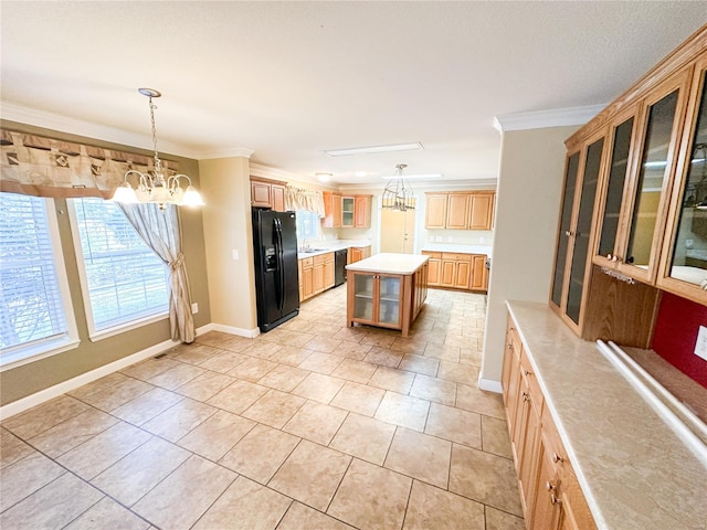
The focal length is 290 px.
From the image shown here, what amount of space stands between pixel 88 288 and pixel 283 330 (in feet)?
7.14

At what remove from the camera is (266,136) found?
9.73 ft

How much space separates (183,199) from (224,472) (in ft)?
6.10

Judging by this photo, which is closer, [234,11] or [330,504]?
[234,11]

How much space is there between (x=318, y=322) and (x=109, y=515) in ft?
9.74

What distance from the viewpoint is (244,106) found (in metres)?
2.16

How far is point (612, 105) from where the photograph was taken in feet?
5.05

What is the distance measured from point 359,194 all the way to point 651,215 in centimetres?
626

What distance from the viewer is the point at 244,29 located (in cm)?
126

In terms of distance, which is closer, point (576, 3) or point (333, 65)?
point (576, 3)

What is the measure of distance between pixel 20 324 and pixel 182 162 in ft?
7.19

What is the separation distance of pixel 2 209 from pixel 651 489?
3966mm

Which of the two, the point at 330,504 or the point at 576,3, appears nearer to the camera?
the point at 576,3

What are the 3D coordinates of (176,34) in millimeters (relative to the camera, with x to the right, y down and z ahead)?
(-808, -1050, 1303)

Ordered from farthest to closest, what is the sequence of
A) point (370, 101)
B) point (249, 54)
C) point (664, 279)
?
point (370, 101)
point (249, 54)
point (664, 279)

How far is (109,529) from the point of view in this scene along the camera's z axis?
150cm

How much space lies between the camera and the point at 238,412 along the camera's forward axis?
7.89 feet

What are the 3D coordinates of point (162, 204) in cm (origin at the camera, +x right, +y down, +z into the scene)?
(-132, -42, 199)

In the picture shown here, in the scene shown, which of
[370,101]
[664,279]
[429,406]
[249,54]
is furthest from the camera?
[429,406]

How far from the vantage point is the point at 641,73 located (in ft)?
5.33

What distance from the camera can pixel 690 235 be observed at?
1020 millimetres

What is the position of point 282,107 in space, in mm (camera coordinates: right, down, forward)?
(-545, -1205, 2188)

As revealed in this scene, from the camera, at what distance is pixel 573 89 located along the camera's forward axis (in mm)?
1835
